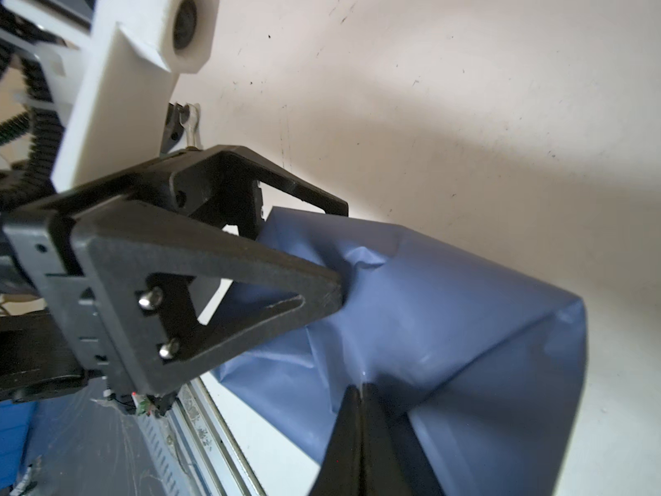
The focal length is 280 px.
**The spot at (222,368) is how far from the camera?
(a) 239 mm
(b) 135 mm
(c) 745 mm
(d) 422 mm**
b

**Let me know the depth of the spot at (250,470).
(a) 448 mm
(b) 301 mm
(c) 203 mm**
b

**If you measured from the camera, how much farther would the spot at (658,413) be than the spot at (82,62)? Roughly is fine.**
24 mm.

